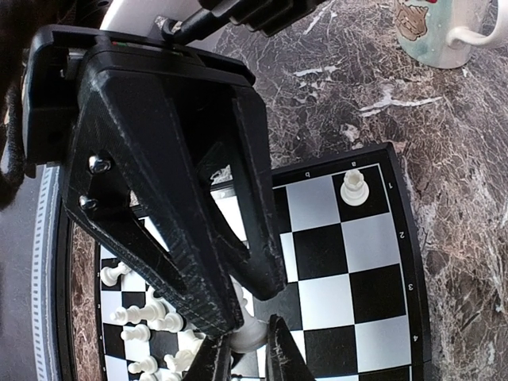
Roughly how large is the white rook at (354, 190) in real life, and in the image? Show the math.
Real size ≈ 2.3 cm
Opposite edges: (347, 170), (359, 205)
Size in the image = √((359 − 347)² + (205 − 170)²) = 37 px
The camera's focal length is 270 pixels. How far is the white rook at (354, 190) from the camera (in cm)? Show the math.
Distance from the camera = focal length × real size / size in the image = 270 × 2.3 / 37 = 16.8 cm
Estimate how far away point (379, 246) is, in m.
0.147
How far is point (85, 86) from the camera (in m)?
0.062
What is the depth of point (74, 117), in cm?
7.2
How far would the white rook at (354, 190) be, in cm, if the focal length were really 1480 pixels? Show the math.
Distance from the camera = focal length × real size / size in the image = 1480 × 2.3 / 37 = 92.0 cm
